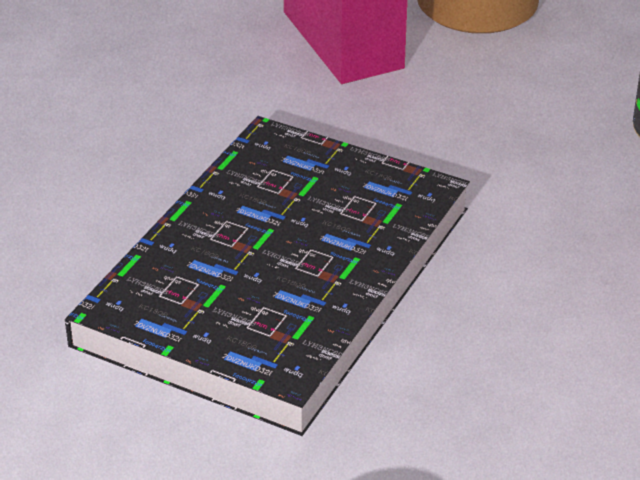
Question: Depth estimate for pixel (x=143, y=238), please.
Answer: 99.8 cm

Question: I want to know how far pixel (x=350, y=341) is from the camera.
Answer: 92.9 cm

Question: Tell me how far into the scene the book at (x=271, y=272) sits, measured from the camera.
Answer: 97.4 cm

